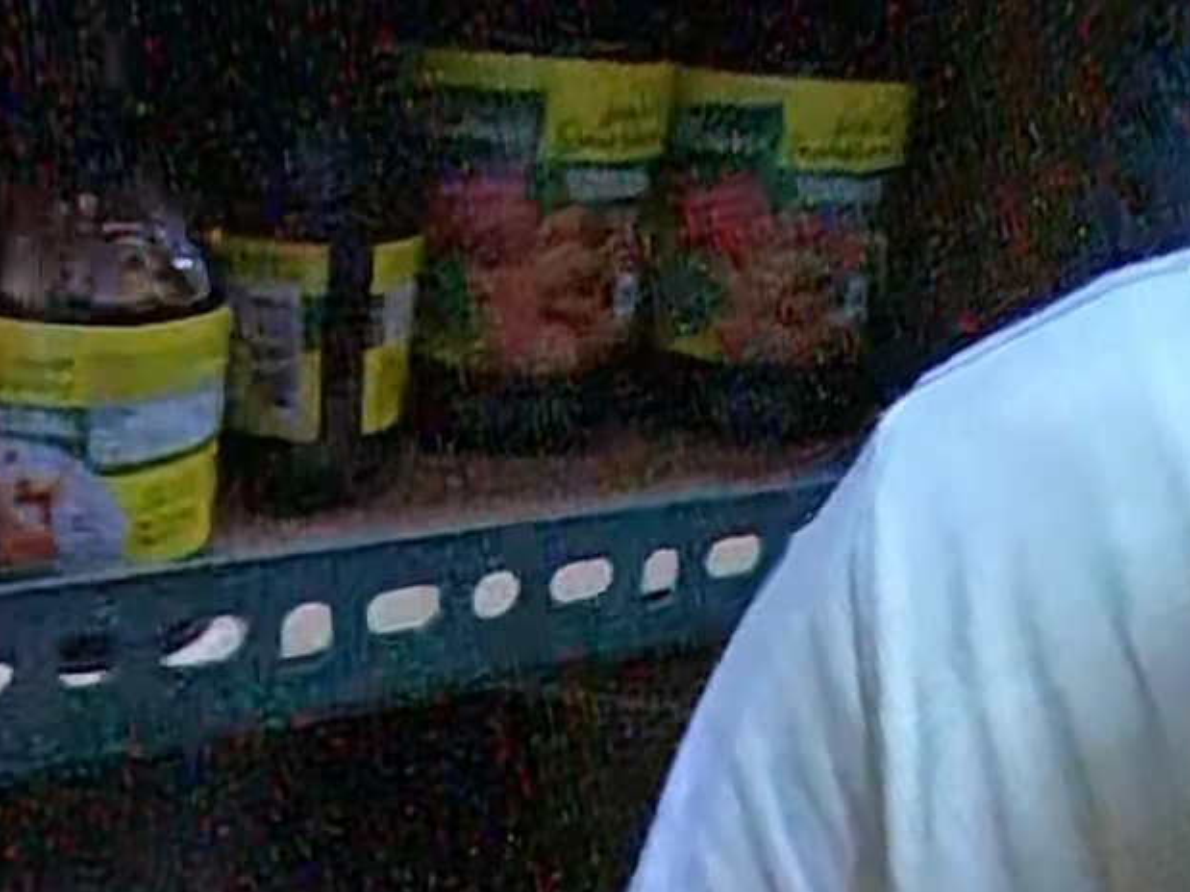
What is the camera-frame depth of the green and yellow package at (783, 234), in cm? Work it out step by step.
Edges: (778, 75), (778, 365)
Real size parallel to the image plane ≈ 7.9 cm
Apparent size = 365 - 75 = 290 px
Focal length ≈ 1530 px
Distance from the camera = focal length * real size / apparent size = 1530 * 7.9 / 290 = 41.7 cm
